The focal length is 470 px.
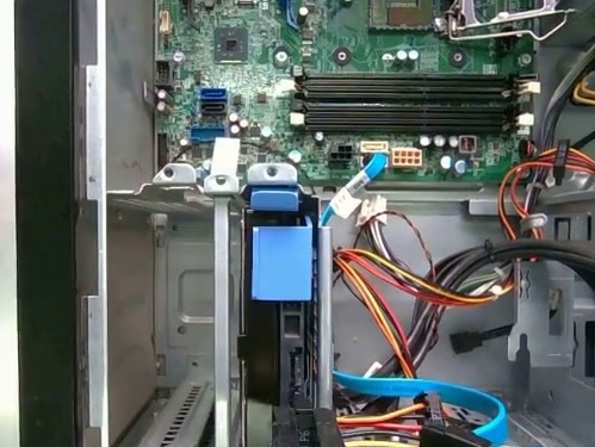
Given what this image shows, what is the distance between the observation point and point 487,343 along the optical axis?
32.4 cm

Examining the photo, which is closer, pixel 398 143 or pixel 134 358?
pixel 134 358

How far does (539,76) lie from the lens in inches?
11.89

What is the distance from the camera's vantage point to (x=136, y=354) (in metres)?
0.26

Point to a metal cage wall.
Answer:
[221,326]

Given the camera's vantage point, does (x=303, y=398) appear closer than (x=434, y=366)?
Yes

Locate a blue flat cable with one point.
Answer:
(434, 389)

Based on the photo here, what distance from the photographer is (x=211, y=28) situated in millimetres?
307

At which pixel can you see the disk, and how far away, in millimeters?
(281,300), 166 millimeters

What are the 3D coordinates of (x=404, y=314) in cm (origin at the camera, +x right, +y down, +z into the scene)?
(7.1, 6.0, 31.4)

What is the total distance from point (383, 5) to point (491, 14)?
0.07 metres

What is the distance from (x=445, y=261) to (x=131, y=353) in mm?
187

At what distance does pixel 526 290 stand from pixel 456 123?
112mm

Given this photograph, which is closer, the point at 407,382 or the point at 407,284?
the point at 407,382

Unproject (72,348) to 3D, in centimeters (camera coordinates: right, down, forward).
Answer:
(-7.3, 4.0, 14.6)

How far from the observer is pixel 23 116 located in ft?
0.48

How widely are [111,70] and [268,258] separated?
14.0 centimetres

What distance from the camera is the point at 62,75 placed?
149mm

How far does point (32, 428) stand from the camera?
0.14 m

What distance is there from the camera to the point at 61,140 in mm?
148
